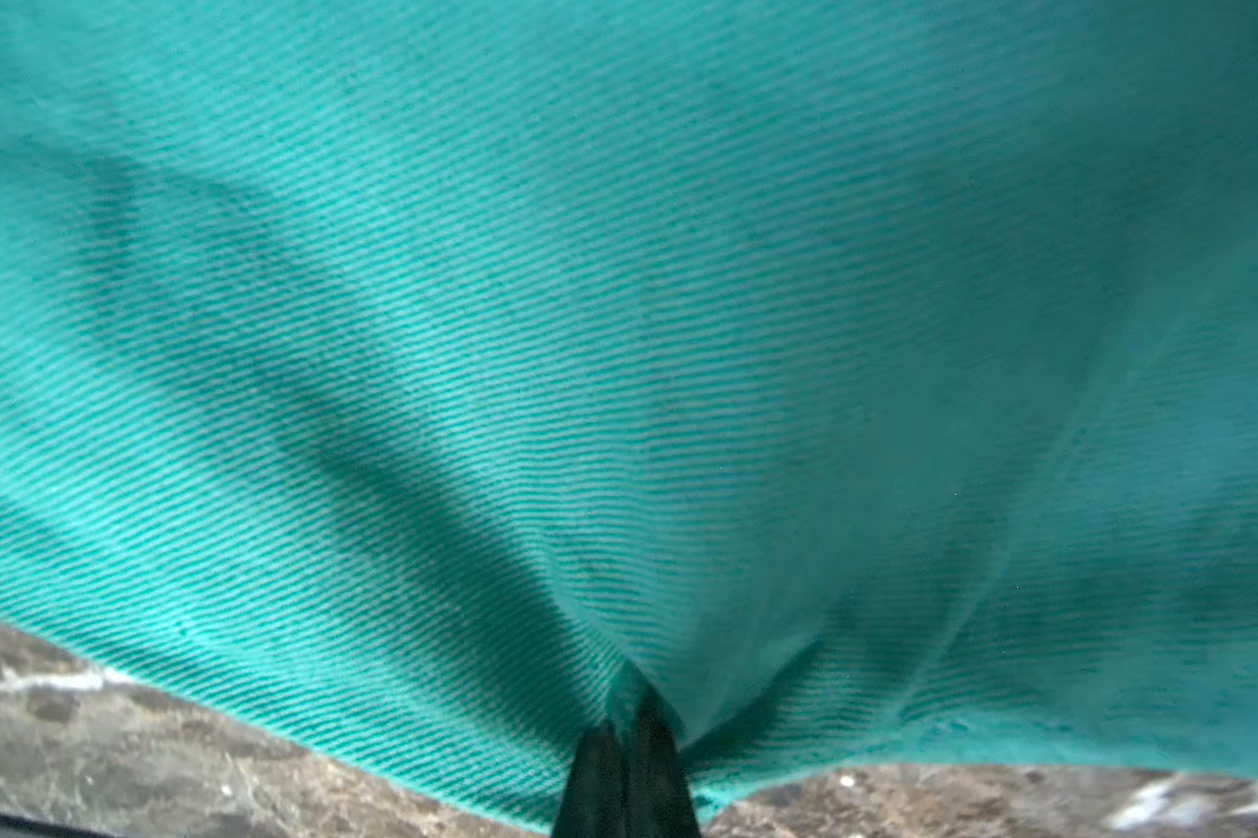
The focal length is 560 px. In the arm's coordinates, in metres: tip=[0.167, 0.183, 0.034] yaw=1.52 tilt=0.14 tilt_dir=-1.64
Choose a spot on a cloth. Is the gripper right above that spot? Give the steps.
Cloth: pixel (606, 308)
Going straight down, the gripper lands at: (621, 740)
Offset right in the picture ≈ -0.004 m
Offset up in the picture ≈ 0.068 m
Picture right, in the arm's axes = (cos(yaw), sin(yaw)) = (cos(1.52), sin(1.52)) = (0.051, 0.999)
Picture up, in the arm's axes = (-sin(yaw), cos(yaw)) = (-0.999, 0.051)
Move = offset right × picture right + offset up × picture up = -0.004 × (0.051, 0.999) + 0.068 × (-0.999, 0.051) = (-0.068, -0.001) m
Goal = tip + move = (0.167, 0.183) + (-0.068, -0.001) = (0.099, 0.182) m
Length of the move = √((-0.068)² + (-0.001)²) = 0.068 m
Lined up (within 0.02 m)? 0.068 ≥ 0.02, so no
